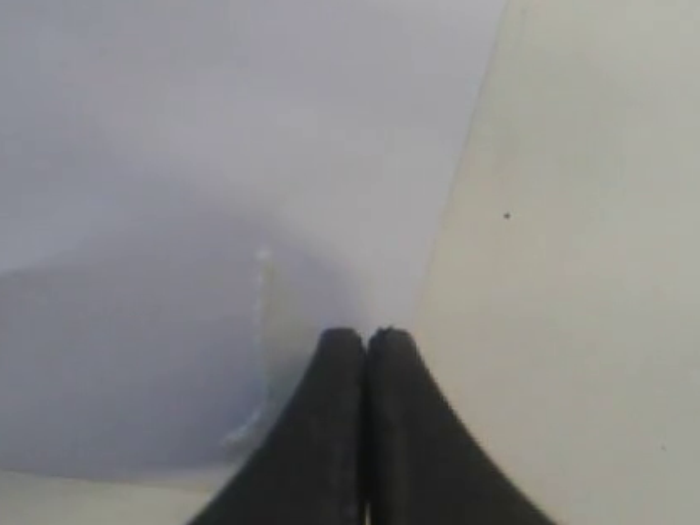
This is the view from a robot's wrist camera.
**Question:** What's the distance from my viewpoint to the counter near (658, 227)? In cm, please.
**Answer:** 15.3 cm

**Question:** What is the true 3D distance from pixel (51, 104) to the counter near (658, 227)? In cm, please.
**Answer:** 10.8 cm

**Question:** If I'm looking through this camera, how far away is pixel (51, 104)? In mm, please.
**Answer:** 103 mm

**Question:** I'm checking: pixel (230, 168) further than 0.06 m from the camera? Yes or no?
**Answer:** Yes

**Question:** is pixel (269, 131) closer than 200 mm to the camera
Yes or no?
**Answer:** Yes

